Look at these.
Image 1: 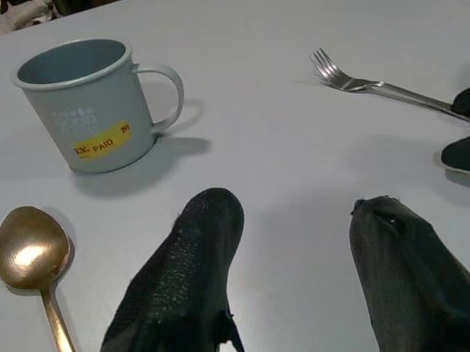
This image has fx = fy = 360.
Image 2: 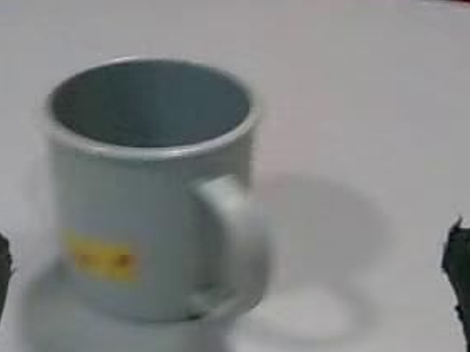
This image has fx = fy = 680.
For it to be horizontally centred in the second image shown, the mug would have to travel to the right.
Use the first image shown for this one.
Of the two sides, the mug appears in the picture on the left.
